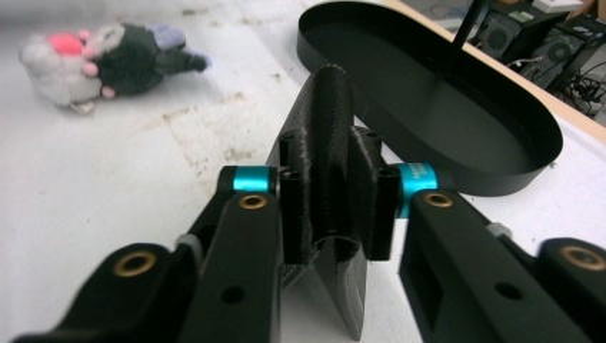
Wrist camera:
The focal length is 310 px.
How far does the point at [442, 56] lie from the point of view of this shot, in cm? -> I'd say 35.7 centimeters.
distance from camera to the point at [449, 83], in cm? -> About 34.8 centimeters.
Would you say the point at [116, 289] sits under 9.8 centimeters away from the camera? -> yes
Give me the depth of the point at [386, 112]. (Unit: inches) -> Around 10.2 inches.
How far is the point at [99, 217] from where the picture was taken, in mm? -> Approximately 202 millimeters.
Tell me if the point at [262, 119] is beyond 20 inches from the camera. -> no
